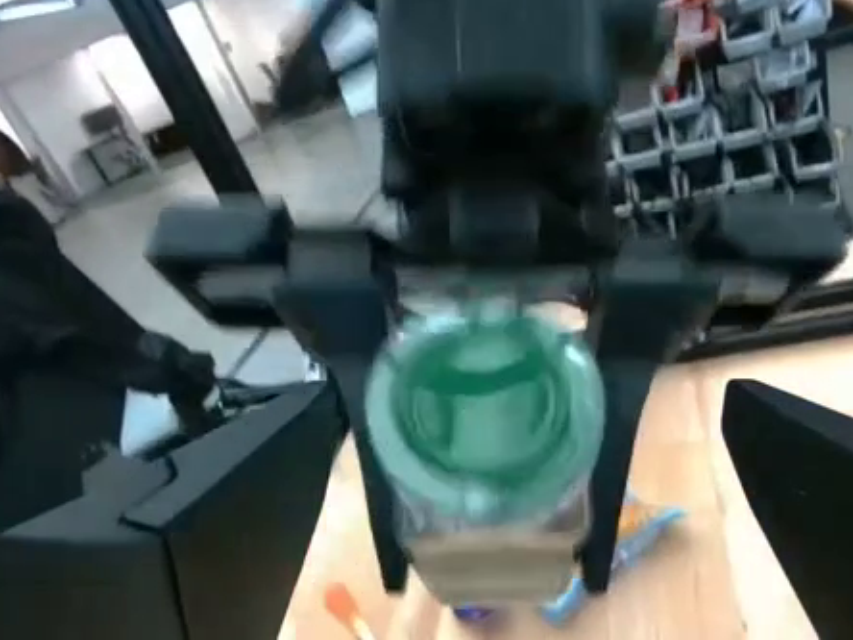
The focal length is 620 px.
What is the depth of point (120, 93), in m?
4.597
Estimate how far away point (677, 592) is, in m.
0.463
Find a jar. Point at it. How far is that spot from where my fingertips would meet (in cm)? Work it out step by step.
Where the fingertips would meet: pixel (528, 404), depth ≈ 10.9 cm
Jar: pixel (481, 427), depth ≈ 11.7 cm
Forward = object depth - fingertip depth = 11.7 - 10.9 = 0.8 cm
Right of the fingertips ≈ -0.8 cm
Down from the fingertips ≈ 0.6 cm
Straight-line distance = √(forward² + right² + down²) = √(0.8² + (-0.8)² + 0.6²) = 1.3 cm
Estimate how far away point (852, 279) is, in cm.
67.1
